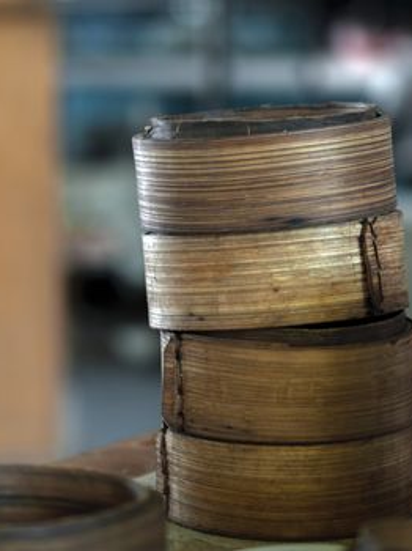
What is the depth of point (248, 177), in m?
1.210
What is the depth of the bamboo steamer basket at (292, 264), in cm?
121.5
